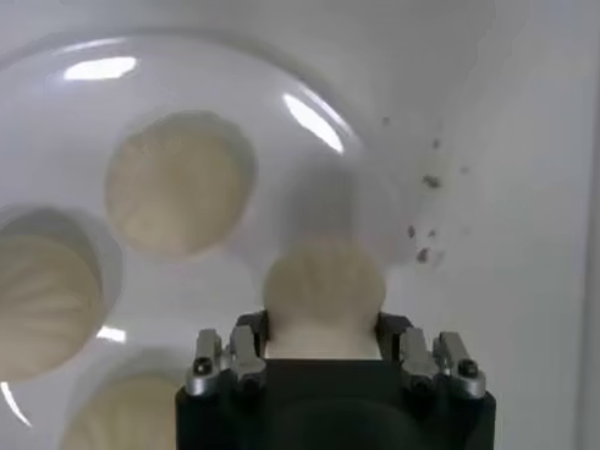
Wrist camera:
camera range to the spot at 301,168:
284 millimeters
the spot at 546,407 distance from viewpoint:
336 millimeters
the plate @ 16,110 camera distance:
236 millimeters
